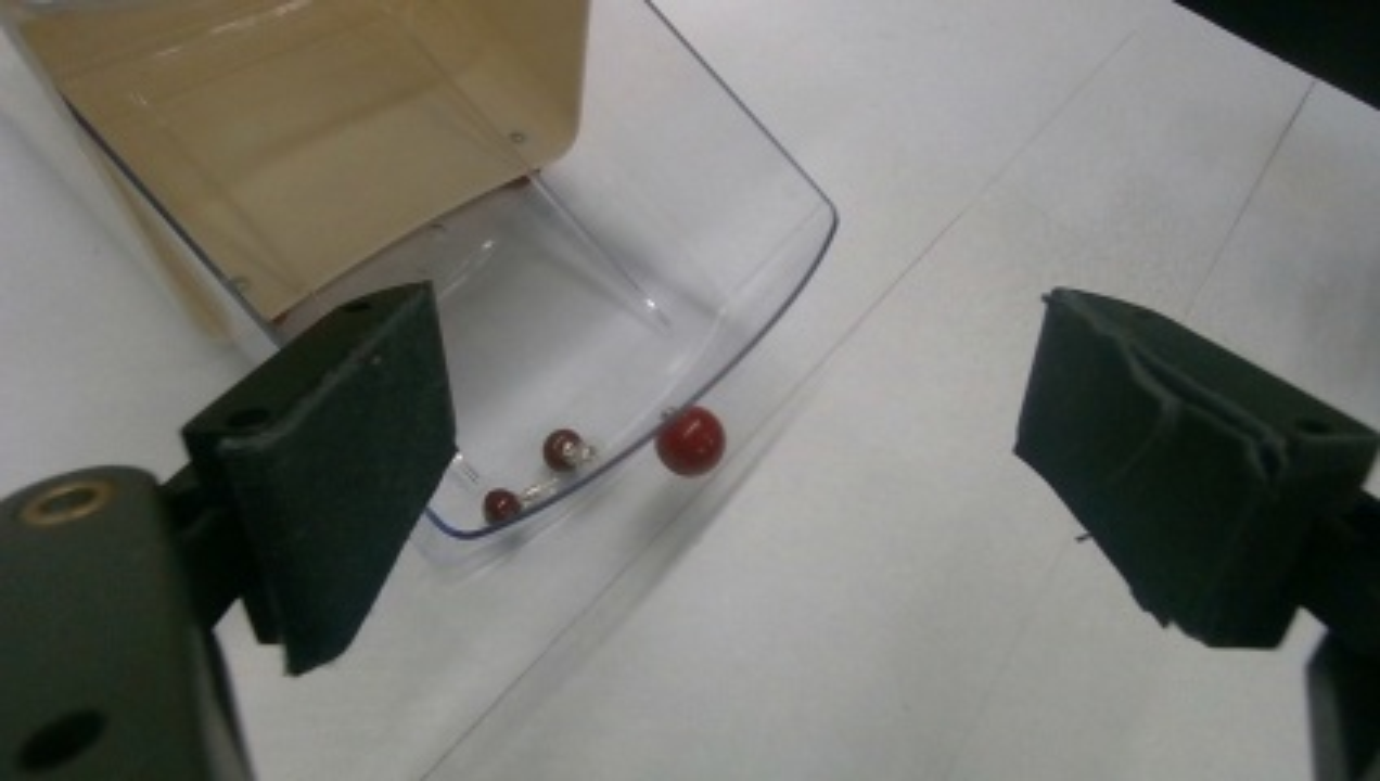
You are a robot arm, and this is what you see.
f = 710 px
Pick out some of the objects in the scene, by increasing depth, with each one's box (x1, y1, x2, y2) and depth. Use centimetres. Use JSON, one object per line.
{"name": "dark red ball", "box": [657, 407, 726, 475], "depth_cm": 16.7}
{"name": "dark red ball", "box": [482, 488, 524, 524], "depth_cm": 17.4}
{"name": "dark red ball", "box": [544, 430, 583, 472], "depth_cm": 18.8}
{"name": "clear plastic bin", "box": [0, 0, 836, 540], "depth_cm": 23.6}

